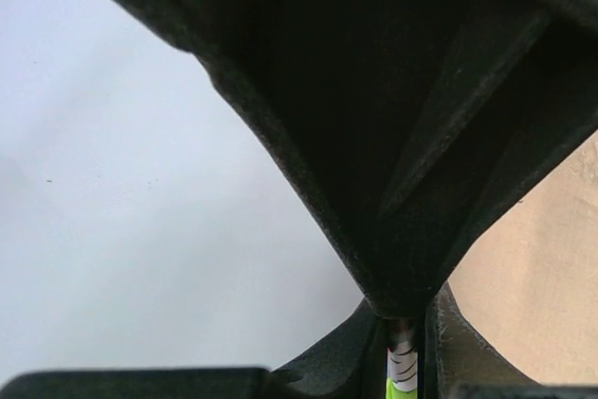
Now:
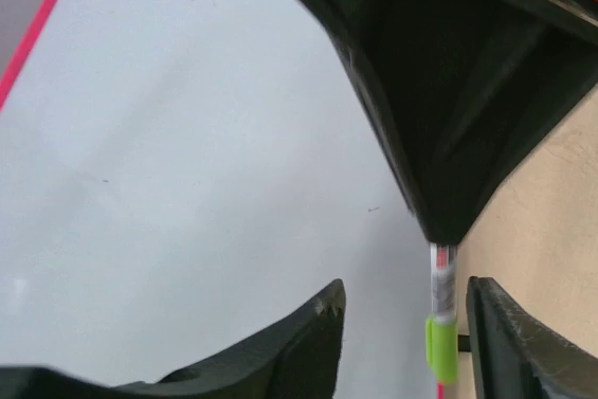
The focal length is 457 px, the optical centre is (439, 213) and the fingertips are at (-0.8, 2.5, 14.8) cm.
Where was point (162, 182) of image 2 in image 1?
[111, 181]
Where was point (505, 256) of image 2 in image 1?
[480, 248]
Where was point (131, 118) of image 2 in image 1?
[75, 111]
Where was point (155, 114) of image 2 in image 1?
[101, 107]
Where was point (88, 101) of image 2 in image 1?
[24, 92]
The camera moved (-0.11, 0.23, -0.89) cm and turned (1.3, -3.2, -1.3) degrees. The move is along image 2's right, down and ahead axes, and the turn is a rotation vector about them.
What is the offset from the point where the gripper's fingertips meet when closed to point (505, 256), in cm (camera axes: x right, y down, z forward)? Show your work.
In image 1: (480, 248)
Lens distortion: small
Corrected for the turn = (480, 248) rotated by (-1.3, 3.2, 1.3) degrees = (505, 260)
Shift in y = 260 - 256 = 4 px, too small to triangulate
Estimated depth ≈ 40.0 cm
Right of the camera = (x - centre x) × depth / focal length = (505 - 439) × 40.0 / 457 = 5.8 cm
Down from the camera = (y - centre y) × depth / focal length = (256 - 213) × 40.0 / 457 = 3.8 cm
From the fingertips = (right, down, depth) - fingertips = (5.8, 3.8, 40.0) - (-0.8, 2.5, 14.8) = (6.6, 1.3, 25.2) cm
Would the fingertips close on that exact spot? no
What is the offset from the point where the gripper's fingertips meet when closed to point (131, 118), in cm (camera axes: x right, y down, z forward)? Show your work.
In image 1: (75, 111)
Lens distortion: too large to triangulate
Estimated depth ≈ 27.3 cm
Right of the camera ≈ -18.7 cm
Down from the camera ≈ -5.8 cm
From the fingertips = (right, down, depth) - fingertips = (-18.7, -5.8, 27.3) - (-0.8, 2.5, 14.8) = (-17.9, -8.3, 12.5) cm
Would the fingertips close on that exact spot? no
